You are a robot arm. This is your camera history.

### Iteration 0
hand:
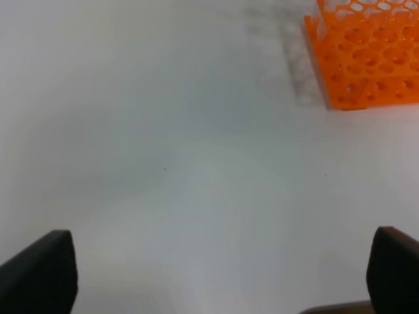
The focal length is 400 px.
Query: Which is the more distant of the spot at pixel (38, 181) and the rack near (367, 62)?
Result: the rack near (367, 62)
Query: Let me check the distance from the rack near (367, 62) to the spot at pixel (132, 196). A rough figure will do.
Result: 32 cm
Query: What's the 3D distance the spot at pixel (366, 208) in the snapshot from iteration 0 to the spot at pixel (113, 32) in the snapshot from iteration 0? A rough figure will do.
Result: 40 cm
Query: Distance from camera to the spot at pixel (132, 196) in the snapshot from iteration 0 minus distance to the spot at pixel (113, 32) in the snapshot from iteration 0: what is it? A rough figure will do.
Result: -15 cm

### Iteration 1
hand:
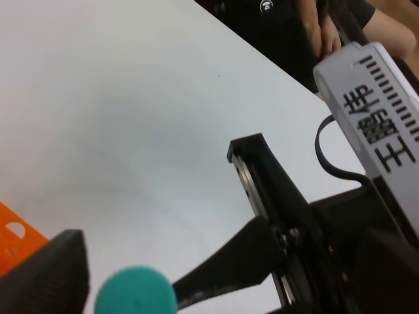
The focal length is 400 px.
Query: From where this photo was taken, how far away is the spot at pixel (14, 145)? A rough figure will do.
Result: 38 cm
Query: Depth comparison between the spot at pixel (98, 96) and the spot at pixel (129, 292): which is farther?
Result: the spot at pixel (98, 96)
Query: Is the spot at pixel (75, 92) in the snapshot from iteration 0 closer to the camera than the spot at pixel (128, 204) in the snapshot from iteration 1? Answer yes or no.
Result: no

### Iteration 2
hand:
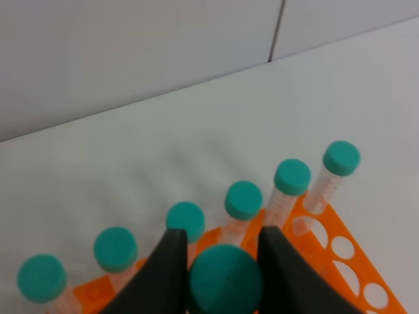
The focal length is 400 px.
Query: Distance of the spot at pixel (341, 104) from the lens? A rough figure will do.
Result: 44 cm
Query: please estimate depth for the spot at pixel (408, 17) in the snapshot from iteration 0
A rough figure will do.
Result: 51 cm
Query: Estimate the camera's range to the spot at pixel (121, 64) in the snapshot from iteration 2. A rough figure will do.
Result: 37 cm
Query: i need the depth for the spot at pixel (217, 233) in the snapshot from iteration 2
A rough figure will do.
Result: 28 cm
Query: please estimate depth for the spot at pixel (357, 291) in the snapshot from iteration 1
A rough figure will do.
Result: 9 cm
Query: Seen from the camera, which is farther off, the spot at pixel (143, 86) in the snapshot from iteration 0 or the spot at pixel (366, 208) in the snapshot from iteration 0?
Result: the spot at pixel (143, 86) in the snapshot from iteration 0
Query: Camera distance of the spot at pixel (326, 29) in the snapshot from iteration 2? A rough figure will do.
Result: 48 cm
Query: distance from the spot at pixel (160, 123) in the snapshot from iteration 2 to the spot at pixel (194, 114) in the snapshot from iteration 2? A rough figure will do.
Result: 4 cm
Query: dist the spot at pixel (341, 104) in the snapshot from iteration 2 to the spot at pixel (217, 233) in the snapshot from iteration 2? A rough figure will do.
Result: 24 cm
